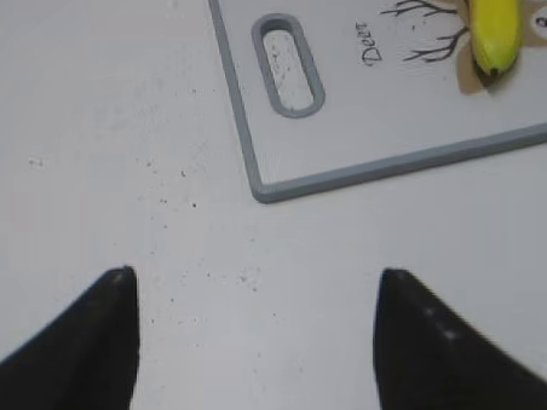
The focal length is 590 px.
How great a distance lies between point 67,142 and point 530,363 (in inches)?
12.79

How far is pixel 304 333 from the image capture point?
0.339m

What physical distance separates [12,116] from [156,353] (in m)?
0.224

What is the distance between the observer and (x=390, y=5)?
455 mm

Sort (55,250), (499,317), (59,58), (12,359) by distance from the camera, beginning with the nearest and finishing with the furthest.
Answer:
1. (12,359)
2. (499,317)
3. (55,250)
4. (59,58)

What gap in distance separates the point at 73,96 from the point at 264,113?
5.99 inches

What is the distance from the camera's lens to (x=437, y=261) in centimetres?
35.4

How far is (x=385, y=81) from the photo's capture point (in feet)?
1.373

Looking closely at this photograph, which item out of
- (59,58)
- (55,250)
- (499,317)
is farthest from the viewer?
(59,58)

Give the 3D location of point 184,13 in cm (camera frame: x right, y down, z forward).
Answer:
(-7.4, -16.0, 48.3)

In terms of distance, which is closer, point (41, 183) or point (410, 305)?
point (410, 305)

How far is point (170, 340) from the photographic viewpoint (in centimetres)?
34.3

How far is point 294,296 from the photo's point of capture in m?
0.350

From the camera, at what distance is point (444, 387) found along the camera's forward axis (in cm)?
8.6

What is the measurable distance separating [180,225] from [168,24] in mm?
191

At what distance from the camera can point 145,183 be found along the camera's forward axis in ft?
1.312

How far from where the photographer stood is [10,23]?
0.496 metres

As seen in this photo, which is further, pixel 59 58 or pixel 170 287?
pixel 59 58

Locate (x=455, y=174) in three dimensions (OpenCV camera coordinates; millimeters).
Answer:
(115, -20, 384)

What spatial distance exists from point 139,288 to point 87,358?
27.8cm

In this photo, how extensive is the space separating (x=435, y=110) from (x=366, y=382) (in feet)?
0.605

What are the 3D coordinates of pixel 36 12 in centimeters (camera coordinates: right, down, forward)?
(-20.6, -16.8, 50.0)

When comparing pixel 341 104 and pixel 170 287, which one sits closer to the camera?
pixel 170 287
